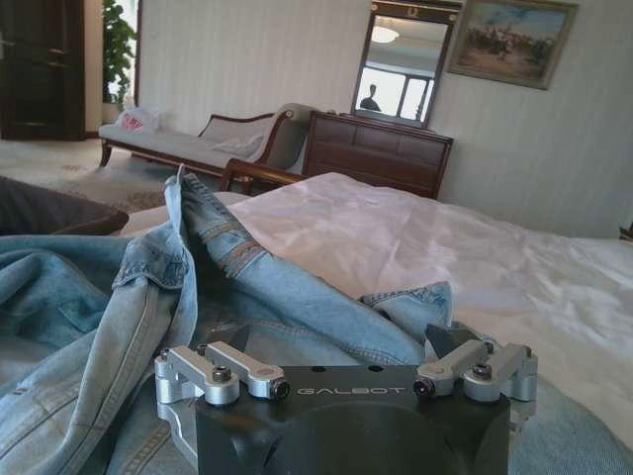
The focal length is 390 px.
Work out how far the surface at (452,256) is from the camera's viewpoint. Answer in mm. Approximately 932 millimetres
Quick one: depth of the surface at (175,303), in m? Approximately 0.476 metres
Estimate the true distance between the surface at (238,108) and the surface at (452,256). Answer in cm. Approximately 347.8 centimetres
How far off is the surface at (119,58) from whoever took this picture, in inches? Approximately 197.9 inches
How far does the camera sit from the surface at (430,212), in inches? Approximately 56.9 inches
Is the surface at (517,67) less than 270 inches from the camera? Yes
